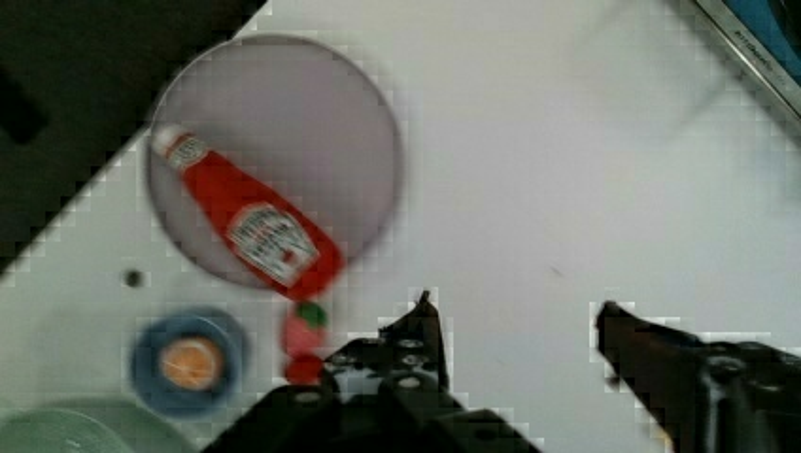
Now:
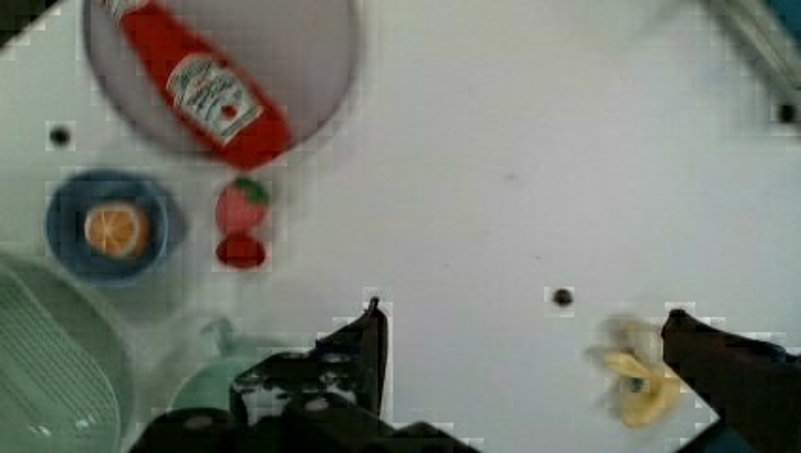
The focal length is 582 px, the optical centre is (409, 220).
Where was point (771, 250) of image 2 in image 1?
[664, 80]
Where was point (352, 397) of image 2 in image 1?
on the gripper
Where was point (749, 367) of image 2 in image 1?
on the gripper
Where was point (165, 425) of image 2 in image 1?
on the gripper
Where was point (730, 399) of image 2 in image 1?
on the gripper
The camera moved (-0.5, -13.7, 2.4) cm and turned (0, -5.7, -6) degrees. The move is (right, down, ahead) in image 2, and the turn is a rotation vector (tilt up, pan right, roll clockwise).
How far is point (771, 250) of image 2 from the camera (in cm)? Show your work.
In image 1: (664, 80)
Lens distortion: small
With the camera's turn undone = (664, 80) rotated by (0, 5.7, 6) degrees = (751, 105)
Disparity in y = 105 - 250 = -145 px
Pixels from centre = 105 - 220 = -115 px
Depth = (focal length * move down - pixels from centre * move ahead) / disparity = (582 * (-13.7) - (-115) * 2.4) / (-145) = (-7973.4 - (-276)) / (-145) = -7697.4 / (-145) = 53.1 cm
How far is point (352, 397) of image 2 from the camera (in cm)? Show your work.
In image 1: it moves with the camera, so can't triangulate
Estimated depth: about 10.8 cm
